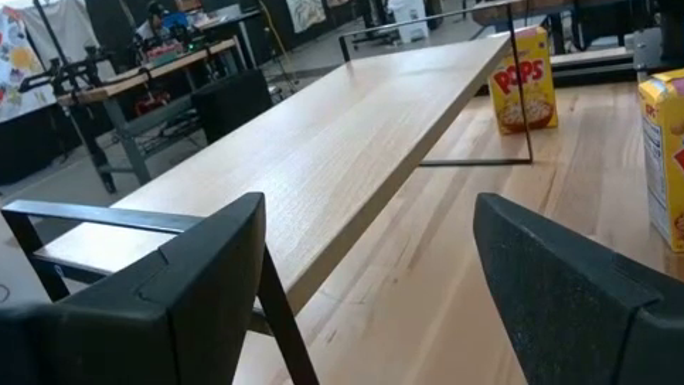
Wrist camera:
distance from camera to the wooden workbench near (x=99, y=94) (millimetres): 3094
